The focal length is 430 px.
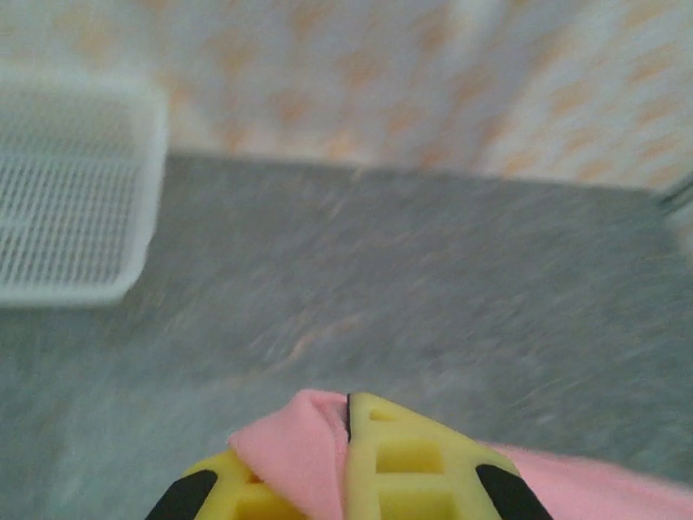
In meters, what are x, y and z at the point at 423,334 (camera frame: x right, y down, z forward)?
(0.102, 0.090, 0.527)

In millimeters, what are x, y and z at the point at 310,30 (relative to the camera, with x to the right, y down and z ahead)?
(-33, -242, 445)

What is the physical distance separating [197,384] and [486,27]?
49.0 centimetres

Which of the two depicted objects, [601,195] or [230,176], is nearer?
[230,176]

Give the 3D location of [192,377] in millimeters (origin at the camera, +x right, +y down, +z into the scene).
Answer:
(-156, 122, 445)

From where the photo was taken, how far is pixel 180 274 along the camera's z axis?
0.495m

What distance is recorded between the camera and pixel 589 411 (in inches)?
20.70

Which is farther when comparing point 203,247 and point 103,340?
point 203,247

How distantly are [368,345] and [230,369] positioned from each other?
6.30 inches

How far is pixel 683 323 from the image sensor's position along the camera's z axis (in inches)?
24.70

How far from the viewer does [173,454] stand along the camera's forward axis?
408mm

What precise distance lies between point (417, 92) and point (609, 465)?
19.80 inches

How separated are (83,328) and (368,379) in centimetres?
31.1

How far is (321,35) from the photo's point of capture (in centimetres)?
45.0

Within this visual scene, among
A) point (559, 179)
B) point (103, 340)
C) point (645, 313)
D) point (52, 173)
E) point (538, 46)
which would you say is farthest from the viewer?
point (559, 179)

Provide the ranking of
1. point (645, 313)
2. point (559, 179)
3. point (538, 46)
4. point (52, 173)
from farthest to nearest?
point (559, 179)
point (645, 313)
point (52, 173)
point (538, 46)

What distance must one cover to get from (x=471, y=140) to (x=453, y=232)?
0.135 m

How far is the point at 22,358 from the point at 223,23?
0.391 metres

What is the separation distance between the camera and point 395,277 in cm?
55.6

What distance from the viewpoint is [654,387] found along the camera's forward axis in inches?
22.17

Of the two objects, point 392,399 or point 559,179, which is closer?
point 392,399

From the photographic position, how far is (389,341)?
51.2 centimetres

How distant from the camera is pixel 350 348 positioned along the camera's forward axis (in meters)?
0.498
